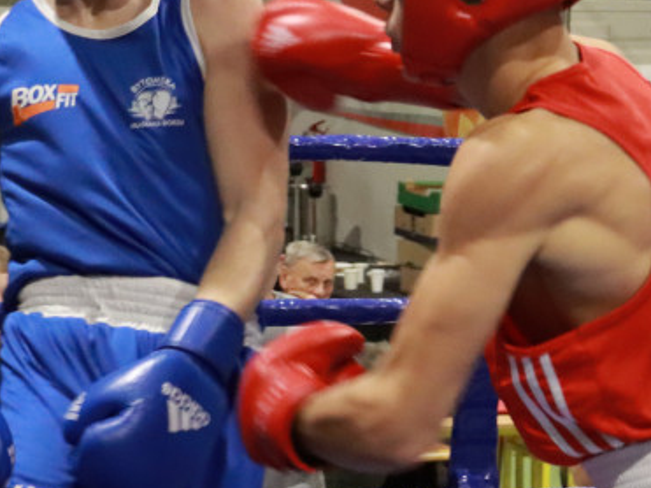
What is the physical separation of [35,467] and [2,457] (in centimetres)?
8

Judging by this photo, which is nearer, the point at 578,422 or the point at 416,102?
the point at 578,422

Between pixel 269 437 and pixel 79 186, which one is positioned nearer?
pixel 269 437

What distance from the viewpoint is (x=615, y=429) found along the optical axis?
1755 millimetres

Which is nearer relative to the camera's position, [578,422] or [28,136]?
[578,422]

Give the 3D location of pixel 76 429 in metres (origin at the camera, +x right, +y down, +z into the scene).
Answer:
(-0.27, 0.20, 2.04)

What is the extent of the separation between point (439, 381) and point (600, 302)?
0.17 meters

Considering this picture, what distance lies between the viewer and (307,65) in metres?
2.17

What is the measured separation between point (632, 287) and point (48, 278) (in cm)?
79

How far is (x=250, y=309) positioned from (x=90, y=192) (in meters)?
0.23

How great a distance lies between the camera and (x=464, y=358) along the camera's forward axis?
1.70m

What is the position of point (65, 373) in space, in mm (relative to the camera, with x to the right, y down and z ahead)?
(-298, 149, 2169)

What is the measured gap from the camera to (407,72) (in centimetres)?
188

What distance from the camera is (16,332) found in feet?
7.25

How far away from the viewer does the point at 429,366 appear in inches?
67.0

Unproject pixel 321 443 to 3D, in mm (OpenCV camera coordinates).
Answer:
(-3, 187, 1740)

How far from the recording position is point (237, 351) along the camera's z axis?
2160 mm

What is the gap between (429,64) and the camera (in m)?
1.86

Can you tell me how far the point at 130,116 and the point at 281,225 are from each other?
226 millimetres

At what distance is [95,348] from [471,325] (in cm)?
62

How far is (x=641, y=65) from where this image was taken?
869 cm
